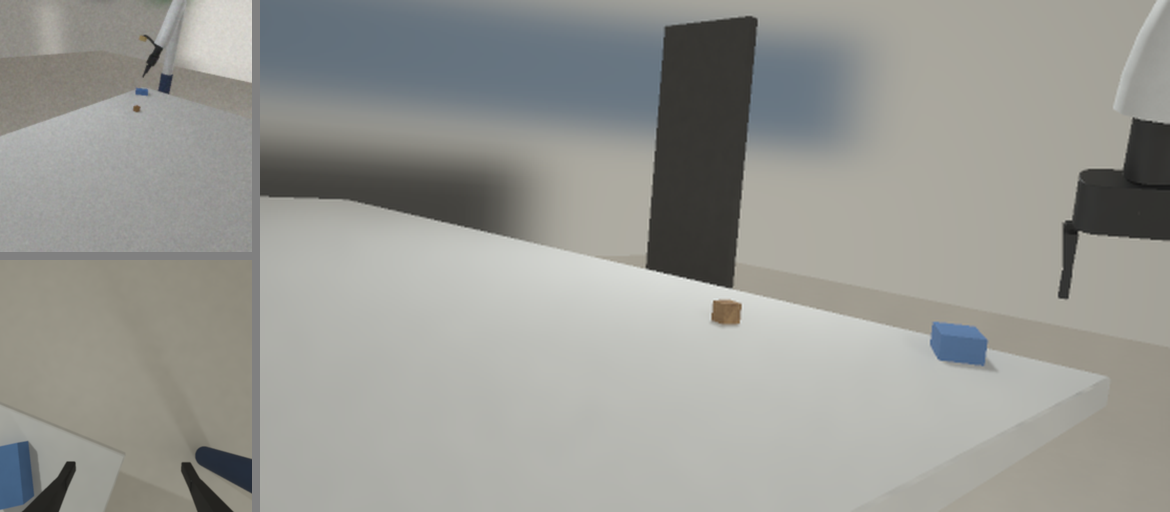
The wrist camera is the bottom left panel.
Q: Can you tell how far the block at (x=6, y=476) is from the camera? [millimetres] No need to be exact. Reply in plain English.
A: The block at (x=6, y=476) lies at roughly 207 mm from the camera.
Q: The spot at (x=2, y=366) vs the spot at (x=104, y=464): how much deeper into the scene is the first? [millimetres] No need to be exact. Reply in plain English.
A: Compared with the spot at (x=104, y=464), the spot at (x=2, y=366) is farther from the lens by 683 mm.
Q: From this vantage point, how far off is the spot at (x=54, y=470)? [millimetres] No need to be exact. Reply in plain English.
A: The spot at (x=54, y=470) is at a depth of 232 mm.
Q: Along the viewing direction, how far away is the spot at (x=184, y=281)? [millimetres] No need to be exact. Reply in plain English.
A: Seen from the camera, the spot at (x=184, y=281) lies at a depth of 1018 mm.
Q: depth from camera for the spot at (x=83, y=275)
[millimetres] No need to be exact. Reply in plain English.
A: The spot at (x=83, y=275) has a depth from the camera of 1022 mm.
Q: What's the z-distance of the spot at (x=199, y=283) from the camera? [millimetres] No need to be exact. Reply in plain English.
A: The range from the camera to the spot at (x=199, y=283) is 1017 mm.
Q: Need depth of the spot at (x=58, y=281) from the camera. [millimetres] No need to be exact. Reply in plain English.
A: The spot at (x=58, y=281) lies at roughly 1014 mm from the camera.
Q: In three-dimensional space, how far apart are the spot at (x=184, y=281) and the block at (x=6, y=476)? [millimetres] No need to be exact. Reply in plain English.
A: The vector from the spot at (x=184, y=281) to the block at (x=6, y=476) has a length of 1138 mm.
